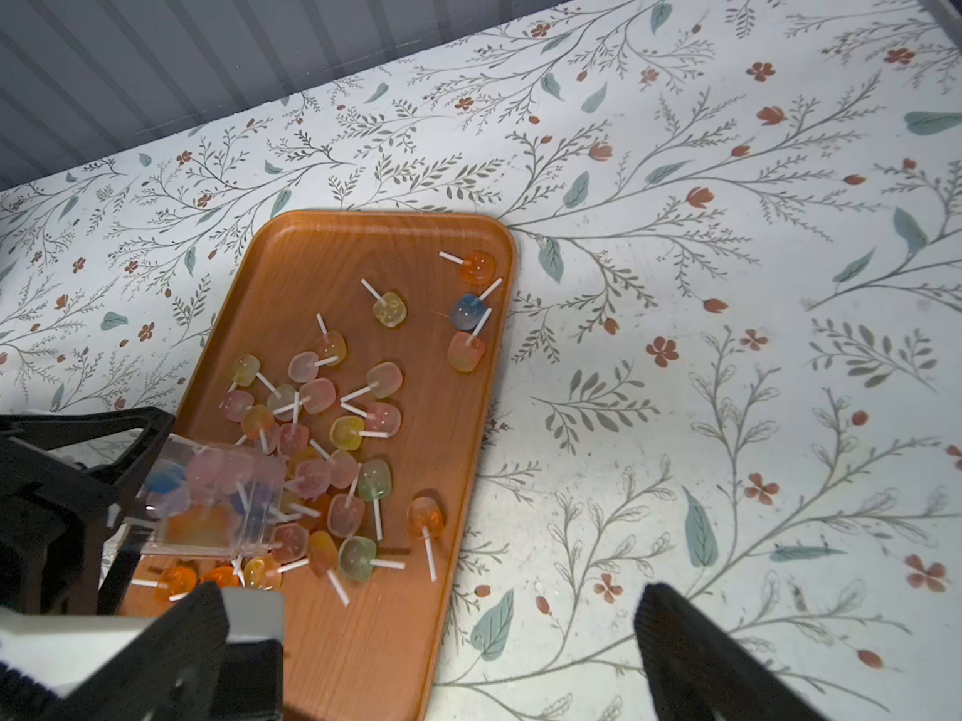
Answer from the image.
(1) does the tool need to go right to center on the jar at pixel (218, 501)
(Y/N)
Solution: N.
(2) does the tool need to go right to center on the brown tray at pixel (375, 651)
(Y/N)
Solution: N.
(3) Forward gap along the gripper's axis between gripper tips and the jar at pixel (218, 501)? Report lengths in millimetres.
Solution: 95 millimetres forward.
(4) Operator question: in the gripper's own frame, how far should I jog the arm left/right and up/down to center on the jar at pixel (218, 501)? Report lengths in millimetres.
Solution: Shift 109 millimetres left and 58 millimetres down.
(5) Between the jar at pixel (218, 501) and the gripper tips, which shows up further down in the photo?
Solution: The gripper tips are further down in the photo.
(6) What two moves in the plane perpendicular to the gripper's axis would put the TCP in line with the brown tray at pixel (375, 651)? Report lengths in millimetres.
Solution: It's 34 millimetres left and 138 millimetres down.
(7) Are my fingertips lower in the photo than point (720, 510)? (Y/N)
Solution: Y.
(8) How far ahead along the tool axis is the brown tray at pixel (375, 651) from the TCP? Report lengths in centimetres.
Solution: 7.5 centimetres from the fingertips.
